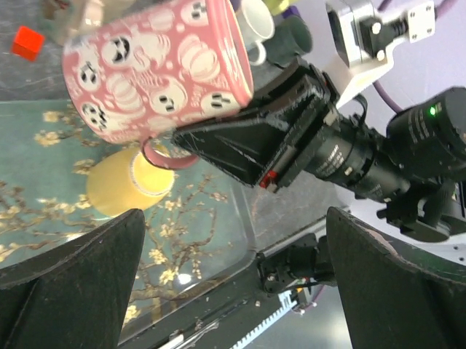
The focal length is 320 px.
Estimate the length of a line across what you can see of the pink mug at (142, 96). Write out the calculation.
True span ≈ 12.5 cm
Edge pixels: (83, 119), (246, 58)
Apparent span = √((246 - 83)² + (119 - 58)²) = 174 px
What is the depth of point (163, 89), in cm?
21.0
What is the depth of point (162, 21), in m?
0.200
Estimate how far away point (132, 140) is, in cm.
24.5
